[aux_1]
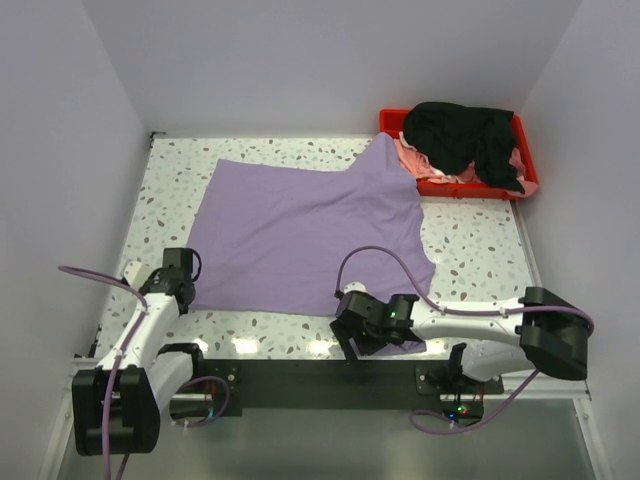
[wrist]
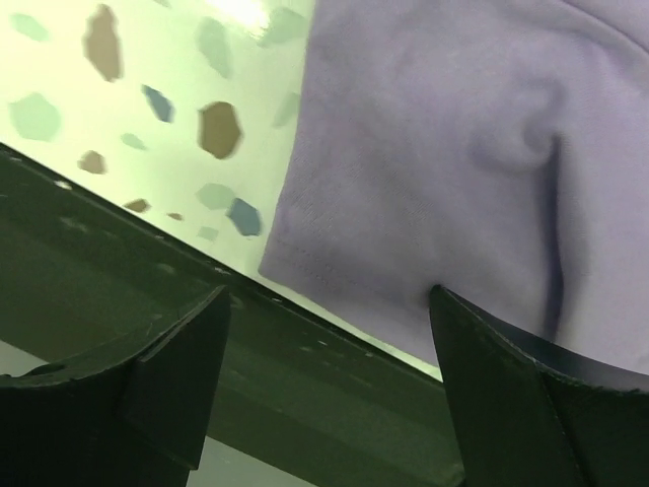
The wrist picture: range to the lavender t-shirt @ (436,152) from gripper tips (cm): 6.4
